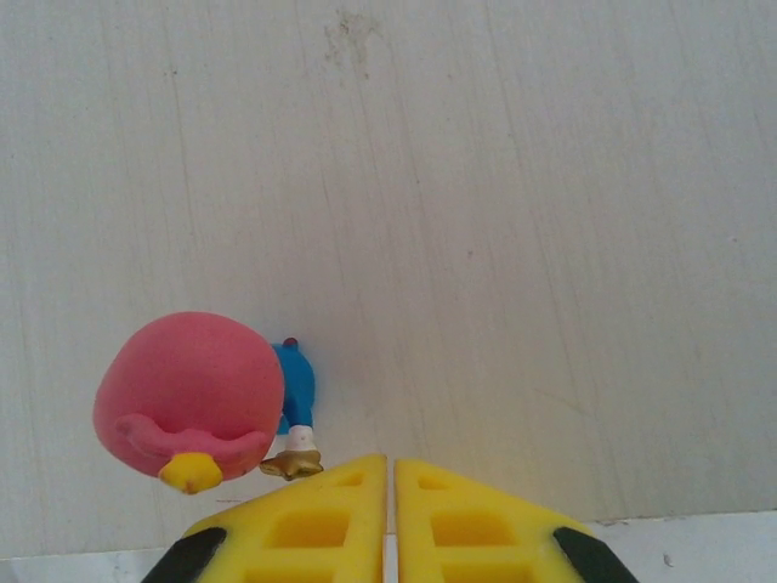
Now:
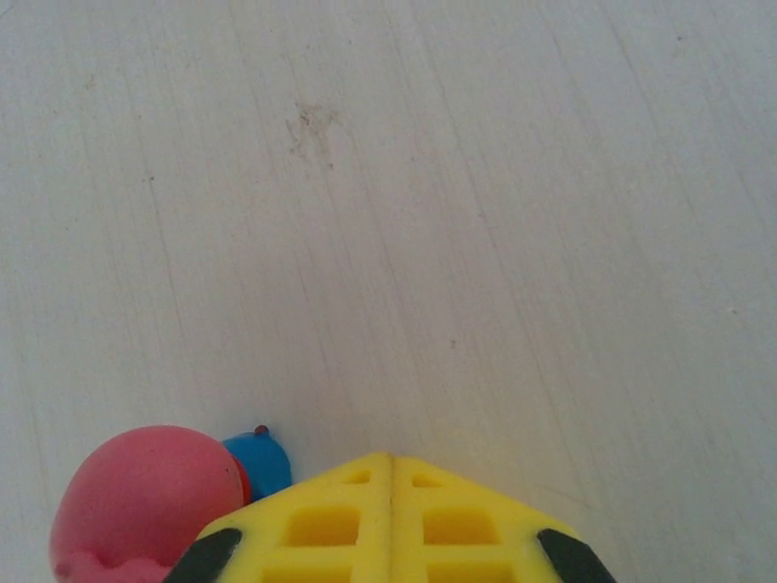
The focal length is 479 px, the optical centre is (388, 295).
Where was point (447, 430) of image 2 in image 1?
[462, 225]
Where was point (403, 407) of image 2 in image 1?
[420, 207]
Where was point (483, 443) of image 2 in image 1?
[496, 234]
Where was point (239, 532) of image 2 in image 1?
on the gripper
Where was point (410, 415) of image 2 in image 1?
[426, 214]
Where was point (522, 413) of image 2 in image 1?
[535, 202]
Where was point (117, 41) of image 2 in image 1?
out of view
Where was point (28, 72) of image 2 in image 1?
out of view
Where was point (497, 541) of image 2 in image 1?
on the gripper
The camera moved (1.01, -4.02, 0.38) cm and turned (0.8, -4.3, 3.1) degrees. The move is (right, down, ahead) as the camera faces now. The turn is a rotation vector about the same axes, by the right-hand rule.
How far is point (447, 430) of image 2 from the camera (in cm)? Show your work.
Same point in image 1: (462, 225)
Lens distortion: small
Corrected for the turn = (462, 225) rotated by (-0.8, 4.3, -3.1) degrees = (495, 226)
Disparity in y = 226 - 430 = -204 px
Pixels from centre = 226 - 295 = -69 px
Depth = (focal length * move down - pixels from centre * move ahead) / disparity = (479 * (-4.02) - (-69) * 0.38) / (-204) = (-1925.58 - (-26.22)) / (-204) = -1899.36 / (-204) = 9.3 cm
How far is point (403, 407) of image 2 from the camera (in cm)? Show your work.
Same point in image 1: (420, 207)
Lens distortion: small
Corrected for the turn = (420, 207) rotated by (-0.8, 4.3, -3.1) degrees = (452, 211)
Disparity in y = 211 - 407 = -196 px
Pixels from centre = 211 - 295 = -84 px
Depth = (focal length * move down - pixels from centre * move ahead) / disparity = (479 * (-4.02) - (-84) * 0.38) / (-196) = (-1925.58 - (-31.92)) / (-196) = -1893.66 / (-196) = 9.7 cm
